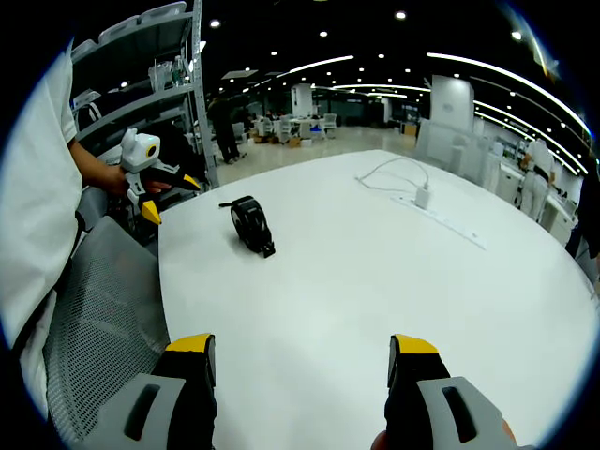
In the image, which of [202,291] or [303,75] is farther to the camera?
[303,75]

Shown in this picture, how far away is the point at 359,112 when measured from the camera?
4708mm

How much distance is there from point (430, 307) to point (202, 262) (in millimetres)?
369

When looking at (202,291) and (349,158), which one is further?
(349,158)

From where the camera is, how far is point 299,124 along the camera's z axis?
357.5 centimetres

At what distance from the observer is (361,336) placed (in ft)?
0.67

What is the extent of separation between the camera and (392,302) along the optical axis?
0.769 feet

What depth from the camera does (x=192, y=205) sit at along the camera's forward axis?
1.746 ft

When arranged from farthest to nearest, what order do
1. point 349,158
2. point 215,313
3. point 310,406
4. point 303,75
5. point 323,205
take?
point 303,75 → point 349,158 → point 323,205 → point 215,313 → point 310,406

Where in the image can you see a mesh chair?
(95,320)

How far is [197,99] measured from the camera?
2.490ft

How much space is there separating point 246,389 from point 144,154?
1.305ft

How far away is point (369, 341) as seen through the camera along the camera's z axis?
0.646 feet

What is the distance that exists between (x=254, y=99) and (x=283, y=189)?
558.7 centimetres

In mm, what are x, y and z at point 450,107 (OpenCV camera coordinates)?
(3041, -2702, 2553)

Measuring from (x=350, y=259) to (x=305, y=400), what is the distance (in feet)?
0.70

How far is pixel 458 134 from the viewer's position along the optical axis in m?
0.71

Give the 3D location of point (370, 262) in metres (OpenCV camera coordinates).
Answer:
(0.105, 0.039, 0.295)
